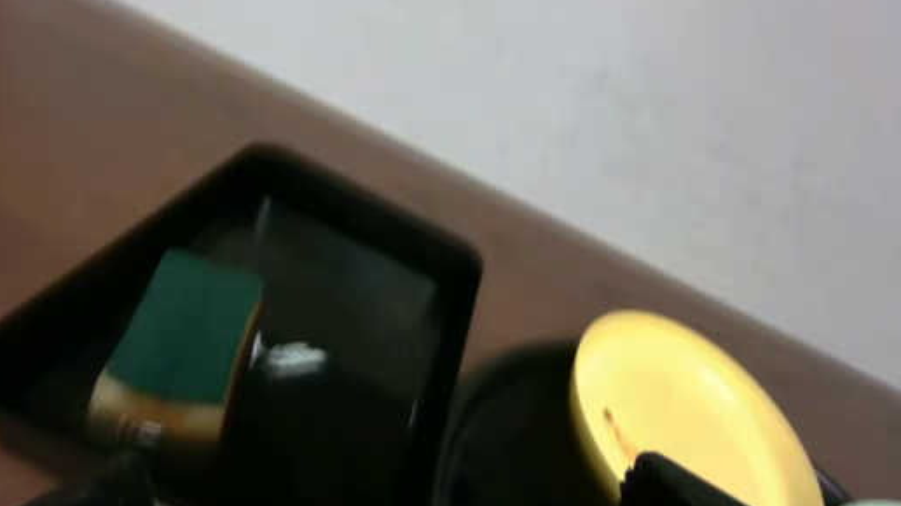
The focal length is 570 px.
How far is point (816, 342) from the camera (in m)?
0.631
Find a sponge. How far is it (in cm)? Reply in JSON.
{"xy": [180, 356], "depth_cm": 25.3}
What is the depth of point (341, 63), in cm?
58.2
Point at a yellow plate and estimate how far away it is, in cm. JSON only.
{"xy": [666, 396], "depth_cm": 40.7}
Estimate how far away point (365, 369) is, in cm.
33.7
